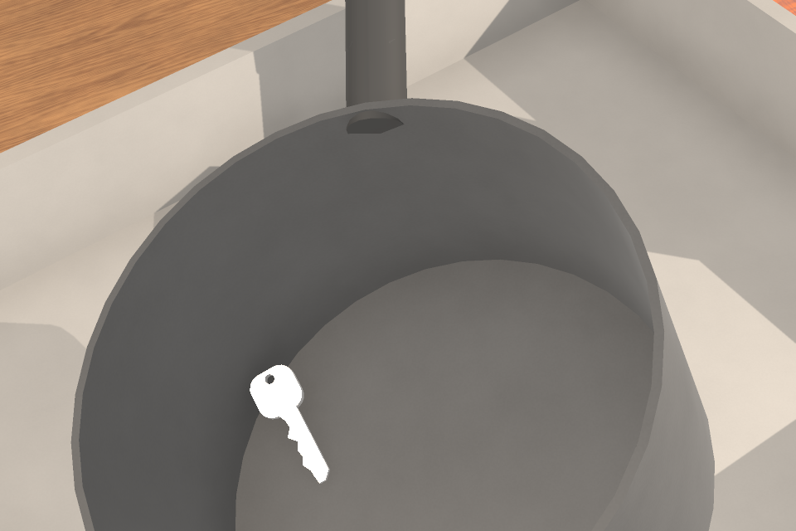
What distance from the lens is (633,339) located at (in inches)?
20.50

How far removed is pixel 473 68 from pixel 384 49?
11.56 inches

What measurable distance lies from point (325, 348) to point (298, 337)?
0.039 feet

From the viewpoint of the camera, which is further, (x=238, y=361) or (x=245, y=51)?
(x=245, y=51)

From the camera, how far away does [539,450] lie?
51.4 centimetres

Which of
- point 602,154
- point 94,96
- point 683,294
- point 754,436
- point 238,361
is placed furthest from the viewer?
point 94,96

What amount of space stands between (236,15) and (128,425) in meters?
1.46

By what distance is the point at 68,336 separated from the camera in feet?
2.14

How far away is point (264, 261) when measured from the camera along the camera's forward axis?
527mm

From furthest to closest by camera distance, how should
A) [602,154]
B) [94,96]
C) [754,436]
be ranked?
[94,96] > [602,154] > [754,436]

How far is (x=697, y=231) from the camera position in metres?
0.68

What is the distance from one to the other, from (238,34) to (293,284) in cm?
135.6

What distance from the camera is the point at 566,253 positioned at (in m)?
0.53

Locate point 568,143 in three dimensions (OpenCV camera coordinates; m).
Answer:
(0.091, -0.065, 0.727)

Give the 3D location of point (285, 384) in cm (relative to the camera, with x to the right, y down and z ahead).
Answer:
(-4.5, 4.8, 54.8)

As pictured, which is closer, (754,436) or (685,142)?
(754,436)

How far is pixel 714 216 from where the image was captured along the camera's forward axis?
688 millimetres

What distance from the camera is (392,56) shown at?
48.2 centimetres

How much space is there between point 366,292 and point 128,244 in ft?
0.57

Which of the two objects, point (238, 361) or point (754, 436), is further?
point (754, 436)

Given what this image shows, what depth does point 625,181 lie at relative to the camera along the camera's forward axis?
0.71 meters

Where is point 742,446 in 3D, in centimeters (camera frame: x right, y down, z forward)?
(15.1, 8.0, 59.7)

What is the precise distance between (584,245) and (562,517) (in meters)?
0.10
